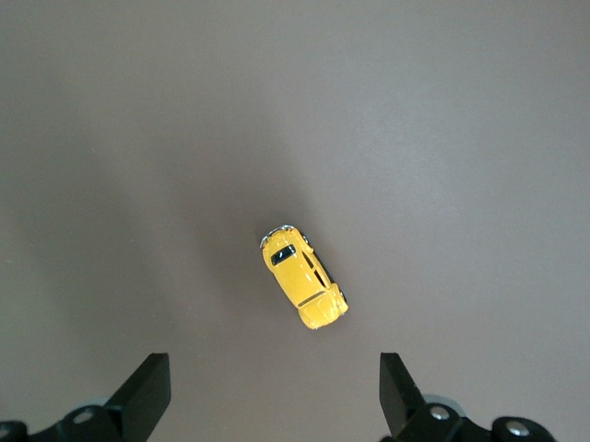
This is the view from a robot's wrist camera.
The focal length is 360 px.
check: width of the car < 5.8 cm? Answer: Yep.
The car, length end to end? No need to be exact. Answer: Approximately 11 cm.
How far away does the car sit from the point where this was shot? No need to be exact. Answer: Approximately 33 cm.
